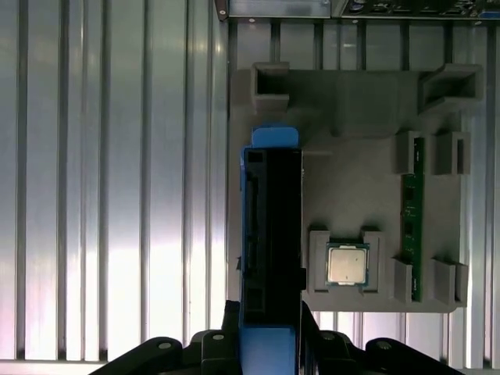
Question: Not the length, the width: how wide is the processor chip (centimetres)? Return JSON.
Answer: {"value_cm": 3.4}

